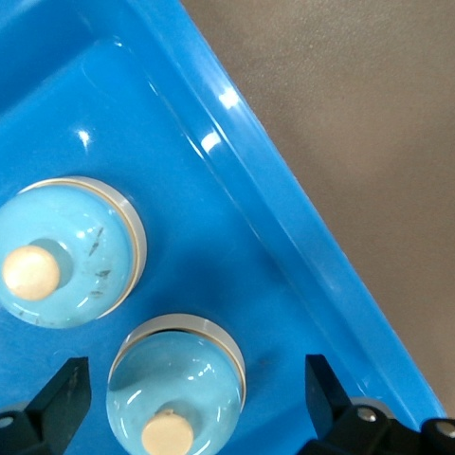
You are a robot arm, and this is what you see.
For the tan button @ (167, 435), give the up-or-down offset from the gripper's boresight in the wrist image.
1.5cm down.
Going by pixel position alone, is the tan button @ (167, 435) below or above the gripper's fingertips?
Below.
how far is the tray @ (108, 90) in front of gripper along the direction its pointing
~0.8cm.
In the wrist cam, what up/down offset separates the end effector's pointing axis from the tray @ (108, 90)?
11.9cm up.
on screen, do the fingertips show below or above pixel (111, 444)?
Above.
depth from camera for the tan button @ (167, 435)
~13.8cm.
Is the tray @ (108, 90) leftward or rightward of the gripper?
Left.
